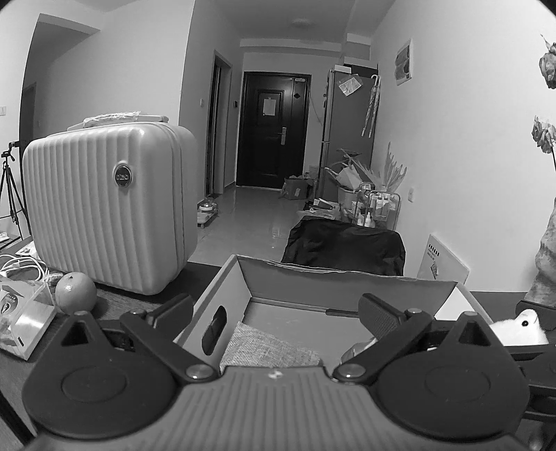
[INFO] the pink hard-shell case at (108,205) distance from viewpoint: 275 millimetres
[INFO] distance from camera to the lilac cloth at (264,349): 225 millimetres
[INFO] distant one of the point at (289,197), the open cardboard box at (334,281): the point at (289,197)
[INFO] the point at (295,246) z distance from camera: 1079 millimetres
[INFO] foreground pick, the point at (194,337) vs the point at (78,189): the point at (194,337)
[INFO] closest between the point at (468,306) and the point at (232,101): the point at (468,306)
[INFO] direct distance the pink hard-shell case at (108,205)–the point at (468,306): 482 millimetres
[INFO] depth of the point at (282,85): 4016 millimetres
